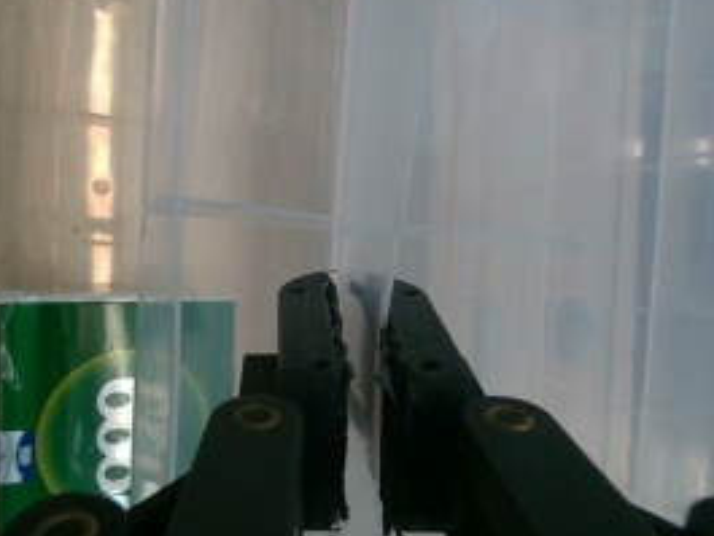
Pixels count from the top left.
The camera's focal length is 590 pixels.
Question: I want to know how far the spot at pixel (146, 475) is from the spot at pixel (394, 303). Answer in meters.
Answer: Approximately 0.11m.

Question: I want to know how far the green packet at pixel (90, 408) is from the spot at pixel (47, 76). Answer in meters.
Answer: Approximately 0.14m.

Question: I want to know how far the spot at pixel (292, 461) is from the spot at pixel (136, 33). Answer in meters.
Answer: Approximately 0.24m.

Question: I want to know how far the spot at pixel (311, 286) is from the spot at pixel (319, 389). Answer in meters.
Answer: Approximately 0.04m.

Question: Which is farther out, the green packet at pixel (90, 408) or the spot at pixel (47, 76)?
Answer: The spot at pixel (47, 76).

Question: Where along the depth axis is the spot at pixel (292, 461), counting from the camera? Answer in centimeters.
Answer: Approximately 6cm.

